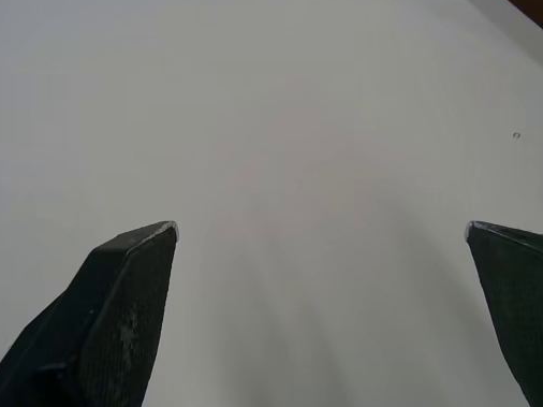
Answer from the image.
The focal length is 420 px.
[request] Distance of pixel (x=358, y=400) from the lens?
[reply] 15.0 cm or so.
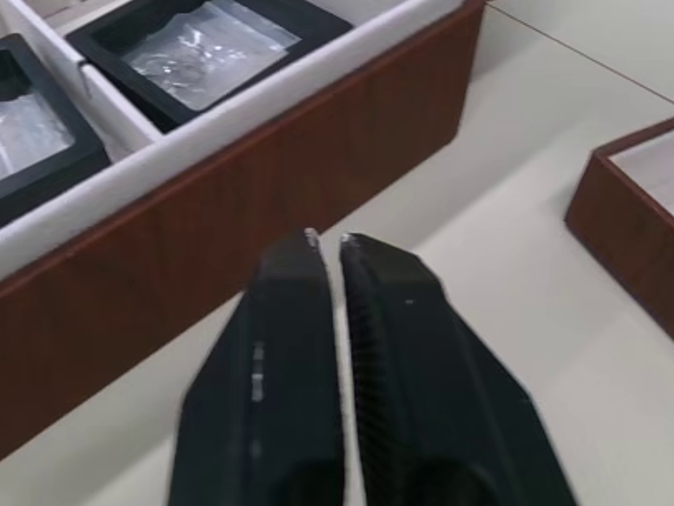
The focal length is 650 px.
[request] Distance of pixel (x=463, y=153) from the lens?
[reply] 20.5 cm or so.
